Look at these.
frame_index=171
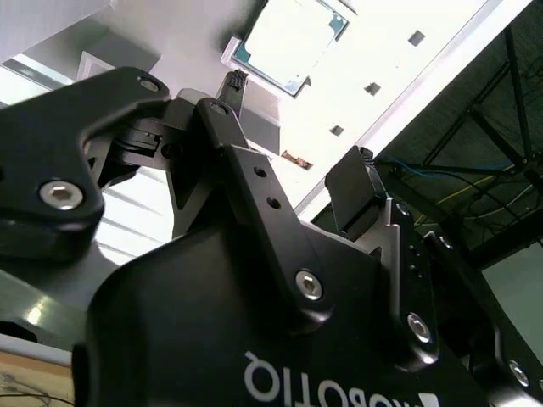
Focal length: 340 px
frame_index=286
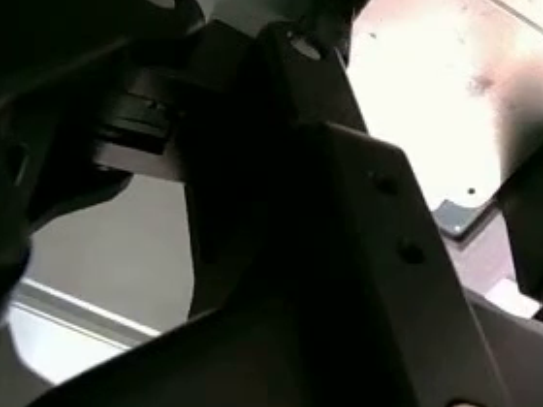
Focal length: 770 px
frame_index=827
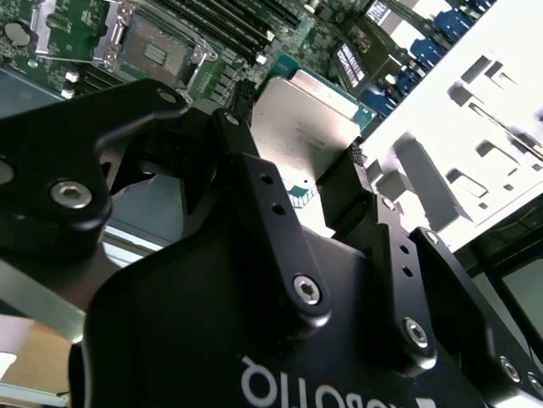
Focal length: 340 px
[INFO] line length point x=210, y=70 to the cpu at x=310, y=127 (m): 0.225
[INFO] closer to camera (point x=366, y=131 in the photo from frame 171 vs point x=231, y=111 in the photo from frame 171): point x=231, y=111 in the photo from frame 171
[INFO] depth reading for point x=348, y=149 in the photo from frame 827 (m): 0.156
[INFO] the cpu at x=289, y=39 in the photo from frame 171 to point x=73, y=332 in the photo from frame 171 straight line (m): 0.191
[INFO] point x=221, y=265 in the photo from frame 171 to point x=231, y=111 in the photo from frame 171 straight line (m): 0.062
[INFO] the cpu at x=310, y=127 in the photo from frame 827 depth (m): 0.149
